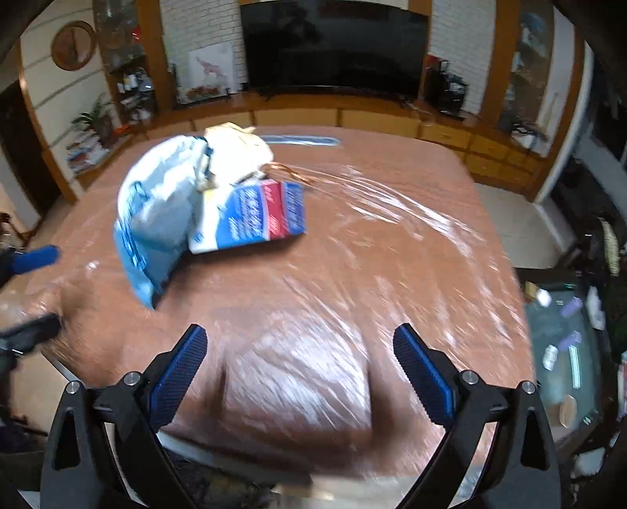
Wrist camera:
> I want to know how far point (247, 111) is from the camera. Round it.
Around 1.36 meters.
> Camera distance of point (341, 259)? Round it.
Around 0.21 meters.
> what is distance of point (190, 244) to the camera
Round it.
Around 0.18 meters.
